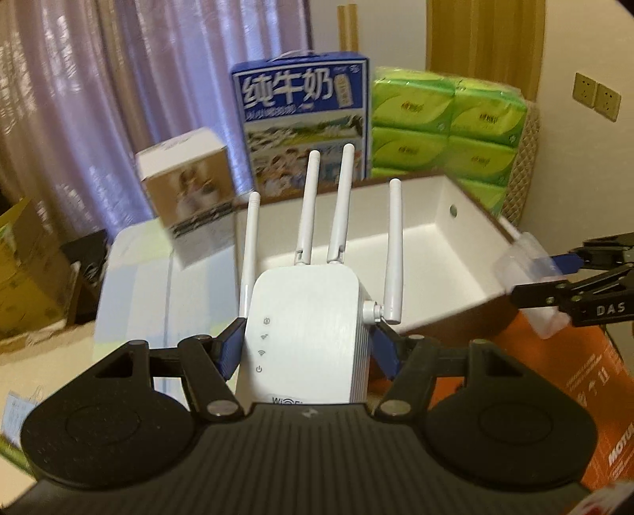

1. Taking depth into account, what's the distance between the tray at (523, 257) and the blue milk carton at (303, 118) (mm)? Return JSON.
{"value_mm": 402}
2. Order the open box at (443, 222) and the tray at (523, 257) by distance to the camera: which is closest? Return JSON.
{"value": "tray"}
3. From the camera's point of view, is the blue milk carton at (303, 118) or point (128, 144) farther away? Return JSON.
{"value": "point (128, 144)"}
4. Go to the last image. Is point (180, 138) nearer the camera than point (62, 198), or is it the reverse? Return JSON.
{"value": "point (180, 138)"}
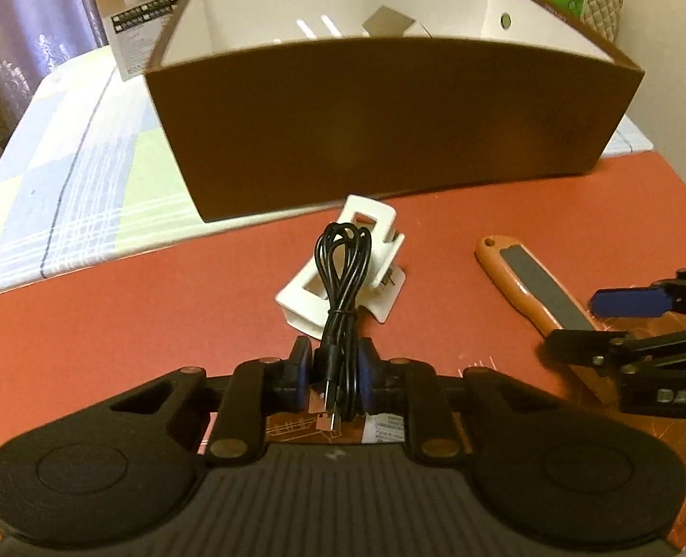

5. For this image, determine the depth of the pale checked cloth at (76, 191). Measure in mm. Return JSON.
{"value_mm": 248}
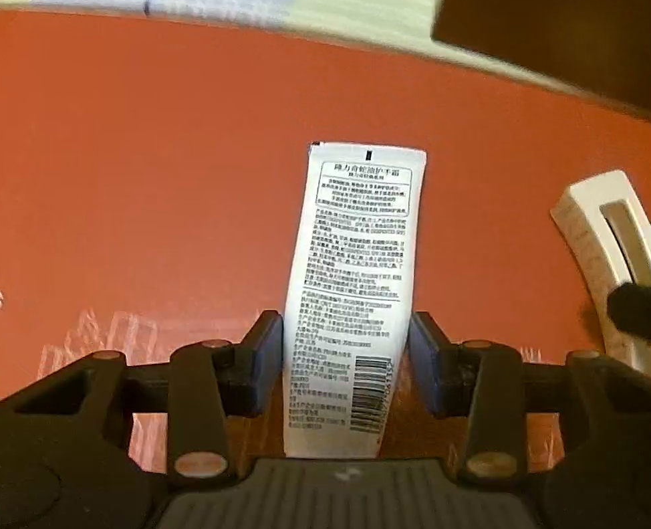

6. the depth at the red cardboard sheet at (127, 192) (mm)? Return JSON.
{"value_mm": 190}
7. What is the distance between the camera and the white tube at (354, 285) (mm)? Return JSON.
{"value_mm": 162}
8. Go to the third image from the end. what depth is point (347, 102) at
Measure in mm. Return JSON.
{"value_mm": 459}
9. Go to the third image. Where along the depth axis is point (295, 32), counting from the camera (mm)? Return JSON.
{"value_mm": 217}
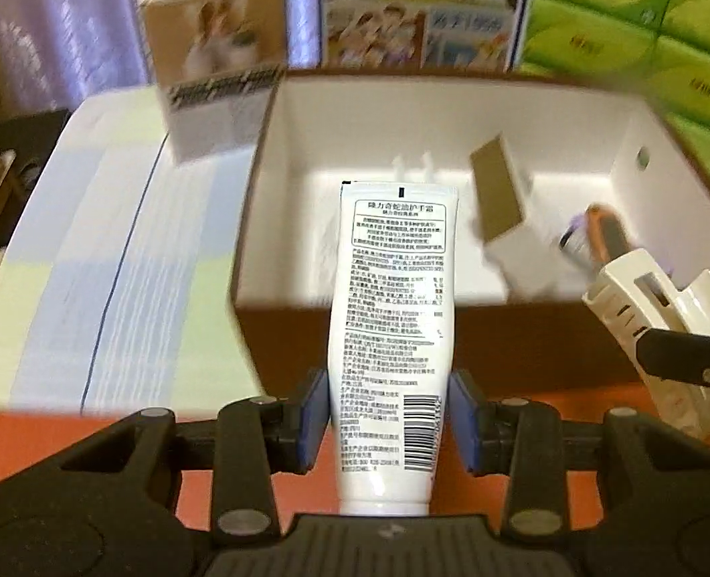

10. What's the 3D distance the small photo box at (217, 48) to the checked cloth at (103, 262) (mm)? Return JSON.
{"value_mm": 220}
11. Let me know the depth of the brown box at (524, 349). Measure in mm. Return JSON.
{"value_mm": 282}
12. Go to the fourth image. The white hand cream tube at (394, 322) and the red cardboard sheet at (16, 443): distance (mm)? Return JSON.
{"value_mm": 329}
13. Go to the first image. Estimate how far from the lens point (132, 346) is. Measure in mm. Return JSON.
{"value_mm": 82}
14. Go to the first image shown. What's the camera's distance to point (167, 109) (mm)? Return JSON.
{"value_mm": 1106}
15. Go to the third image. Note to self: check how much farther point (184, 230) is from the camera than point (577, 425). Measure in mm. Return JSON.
{"value_mm": 111}
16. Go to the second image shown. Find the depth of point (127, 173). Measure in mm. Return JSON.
{"value_mm": 258}
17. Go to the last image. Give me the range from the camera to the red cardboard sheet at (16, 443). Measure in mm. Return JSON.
{"value_mm": 306}
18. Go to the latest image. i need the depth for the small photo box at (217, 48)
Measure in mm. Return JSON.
{"value_mm": 409}
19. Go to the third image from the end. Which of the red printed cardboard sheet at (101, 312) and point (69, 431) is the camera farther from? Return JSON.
{"value": "red printed cardboard sheet at (101, 312)"}
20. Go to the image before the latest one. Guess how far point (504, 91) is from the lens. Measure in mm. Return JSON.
{"value_mm": 216}
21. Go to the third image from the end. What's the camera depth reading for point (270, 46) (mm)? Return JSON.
{"value_mm": 136}
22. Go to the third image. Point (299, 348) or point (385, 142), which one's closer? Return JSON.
{"value": "point (299, 348)"}
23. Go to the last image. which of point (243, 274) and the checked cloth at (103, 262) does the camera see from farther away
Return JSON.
{"value": "checked cloth at (103, 262)"}
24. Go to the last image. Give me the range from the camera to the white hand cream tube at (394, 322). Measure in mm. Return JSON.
{"value_mm": 163}
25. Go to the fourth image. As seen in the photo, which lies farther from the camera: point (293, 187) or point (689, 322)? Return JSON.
{"value": "point (293, 187)"}
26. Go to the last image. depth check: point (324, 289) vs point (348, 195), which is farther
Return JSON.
{"value": "point (324, 289)"}
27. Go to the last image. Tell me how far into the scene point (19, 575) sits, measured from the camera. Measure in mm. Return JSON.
{"value_mm": 45}
